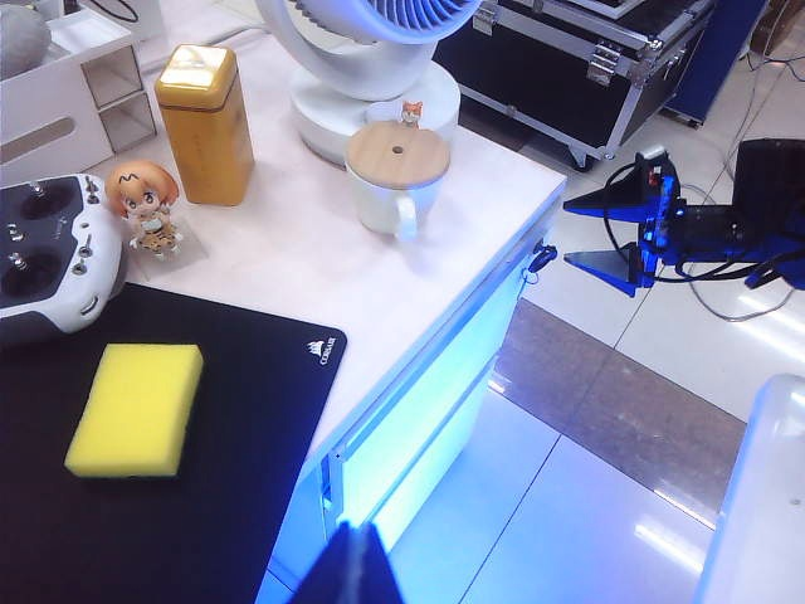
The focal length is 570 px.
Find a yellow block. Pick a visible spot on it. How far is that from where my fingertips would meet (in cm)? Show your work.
Where the fingertips would meet: at (357, 532), depth ≈ 9.5 cm
Yellow block: at (136, 409), depth ≈ 41.5 cm
Ahead = object depth − fingertip depth = 41.5 − 9.5 = 32.0 cm
Right of the fingertips ≈ -19.1 cm
Down from the fingertips ≈ 3.9 cm
Straight-line distance = √(ahead² + right² + down²) = √(32.0² + (-19.1)² + 3.9²) = 37.5 cm
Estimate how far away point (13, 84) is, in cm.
51.7
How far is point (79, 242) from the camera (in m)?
0.479
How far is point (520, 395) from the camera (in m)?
1.355
